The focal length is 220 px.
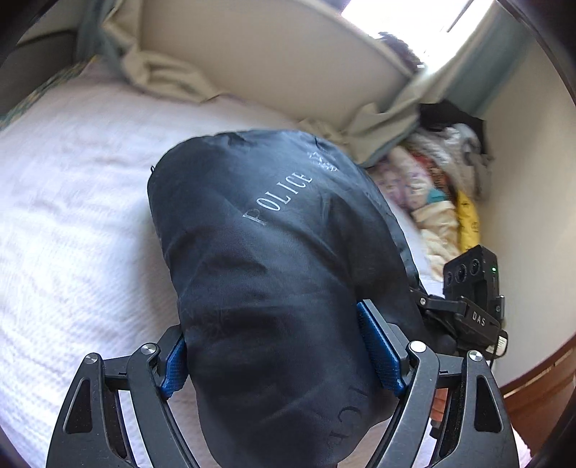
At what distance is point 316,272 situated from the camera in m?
0.104

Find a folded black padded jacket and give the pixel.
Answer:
(274,274)

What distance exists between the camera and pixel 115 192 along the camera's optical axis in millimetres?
257

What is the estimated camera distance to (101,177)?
255 mm

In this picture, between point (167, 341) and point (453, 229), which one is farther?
point (453, 229)

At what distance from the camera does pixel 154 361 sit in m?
0.067

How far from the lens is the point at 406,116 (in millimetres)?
712

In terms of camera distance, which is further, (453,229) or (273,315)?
(453,229)

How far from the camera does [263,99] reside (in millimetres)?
753

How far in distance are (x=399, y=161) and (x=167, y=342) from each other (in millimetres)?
922

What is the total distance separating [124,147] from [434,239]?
93.0 centimetres

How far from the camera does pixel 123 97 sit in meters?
0.397

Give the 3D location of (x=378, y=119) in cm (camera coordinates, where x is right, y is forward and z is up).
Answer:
(40.9, 76.5, 52.8)

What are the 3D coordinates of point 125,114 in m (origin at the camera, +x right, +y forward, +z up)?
(-0.376, 0.363, 0.311)

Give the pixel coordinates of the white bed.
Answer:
(72, 223)

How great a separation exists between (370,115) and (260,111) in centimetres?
46.7

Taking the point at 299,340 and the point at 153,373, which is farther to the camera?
the point at 299,340

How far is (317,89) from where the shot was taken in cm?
74.3

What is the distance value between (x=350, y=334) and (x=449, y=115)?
1.037m
